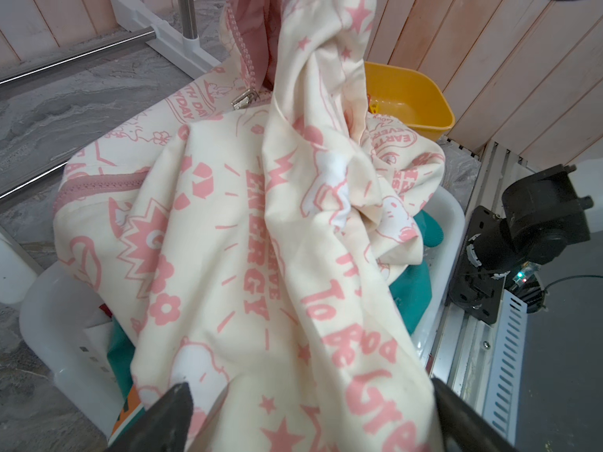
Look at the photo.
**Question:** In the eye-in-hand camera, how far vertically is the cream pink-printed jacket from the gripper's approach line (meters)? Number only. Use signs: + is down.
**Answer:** -0.038

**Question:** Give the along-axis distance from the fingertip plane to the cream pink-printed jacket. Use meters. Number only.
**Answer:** 0.049

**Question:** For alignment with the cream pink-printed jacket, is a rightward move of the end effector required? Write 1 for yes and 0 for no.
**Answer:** 0

